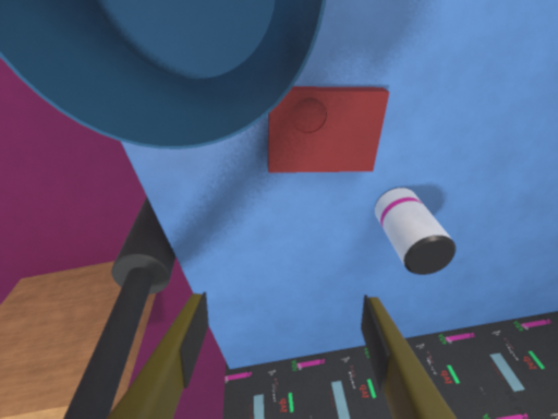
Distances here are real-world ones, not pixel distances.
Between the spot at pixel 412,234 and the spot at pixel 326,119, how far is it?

about 7.0 inches

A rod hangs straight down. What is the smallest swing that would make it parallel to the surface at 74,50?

about 8 deg

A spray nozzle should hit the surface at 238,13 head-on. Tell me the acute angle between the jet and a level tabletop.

about 90 deg

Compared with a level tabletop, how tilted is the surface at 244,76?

about 77 deg

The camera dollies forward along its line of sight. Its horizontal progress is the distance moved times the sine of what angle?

about 34 deg

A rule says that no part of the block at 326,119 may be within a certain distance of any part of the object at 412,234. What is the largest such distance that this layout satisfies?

about 2.2 inches

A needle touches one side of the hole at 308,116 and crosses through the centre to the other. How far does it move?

about 1.7 inches

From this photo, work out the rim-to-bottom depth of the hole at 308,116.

about 0.2 inches

